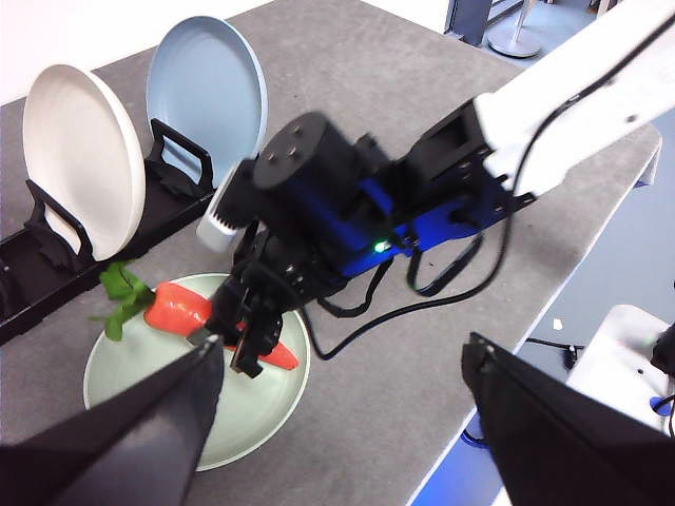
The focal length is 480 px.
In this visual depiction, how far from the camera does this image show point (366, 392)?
18.10 inches

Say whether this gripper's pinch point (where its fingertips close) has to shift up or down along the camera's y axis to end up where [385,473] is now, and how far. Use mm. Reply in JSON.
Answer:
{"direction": "down", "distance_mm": 162}

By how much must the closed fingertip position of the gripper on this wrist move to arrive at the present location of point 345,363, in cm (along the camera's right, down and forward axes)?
(0.0, 8.3, 34.6)

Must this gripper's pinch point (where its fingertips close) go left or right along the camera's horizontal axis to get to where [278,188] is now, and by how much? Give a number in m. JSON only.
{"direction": "left", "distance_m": 0.038}

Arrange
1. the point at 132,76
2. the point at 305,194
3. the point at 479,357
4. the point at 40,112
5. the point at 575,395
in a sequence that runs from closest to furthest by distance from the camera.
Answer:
1. the point at 575,395
2. the point at 479,357
3. the point at 305,194
4. the point at 40,112
5. the point at 132,76

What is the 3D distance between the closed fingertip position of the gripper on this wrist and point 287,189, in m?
0.161

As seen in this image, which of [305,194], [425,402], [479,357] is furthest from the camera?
[425,402]

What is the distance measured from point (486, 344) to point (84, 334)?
0.471 metres

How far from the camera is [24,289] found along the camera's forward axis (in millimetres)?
506

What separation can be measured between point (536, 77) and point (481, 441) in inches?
40.78

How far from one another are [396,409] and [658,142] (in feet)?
2.085

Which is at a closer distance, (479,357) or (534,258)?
(479,357)

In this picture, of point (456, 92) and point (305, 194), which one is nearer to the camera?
point (305, 194)

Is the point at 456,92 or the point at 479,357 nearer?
the point at 479,357

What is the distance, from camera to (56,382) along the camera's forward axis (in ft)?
1.472

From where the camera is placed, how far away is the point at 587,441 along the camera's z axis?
79 mm

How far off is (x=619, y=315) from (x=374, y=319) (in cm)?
27.1

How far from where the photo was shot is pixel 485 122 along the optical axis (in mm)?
273

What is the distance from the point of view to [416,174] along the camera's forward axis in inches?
11.56

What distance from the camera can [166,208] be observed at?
0.597 m

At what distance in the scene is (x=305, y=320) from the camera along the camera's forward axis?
1.639ft

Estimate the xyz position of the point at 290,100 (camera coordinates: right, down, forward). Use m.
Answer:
(-0.089, -0.249, 0.780)

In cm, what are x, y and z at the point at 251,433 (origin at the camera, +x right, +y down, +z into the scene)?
(-8.2, 15.8, 42.3)

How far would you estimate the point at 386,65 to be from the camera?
0.871 m

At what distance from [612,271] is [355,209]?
5.166 feet

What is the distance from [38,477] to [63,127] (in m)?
0.560

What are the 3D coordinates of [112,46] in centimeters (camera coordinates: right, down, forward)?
(-39.6, -35.3, 81.9)
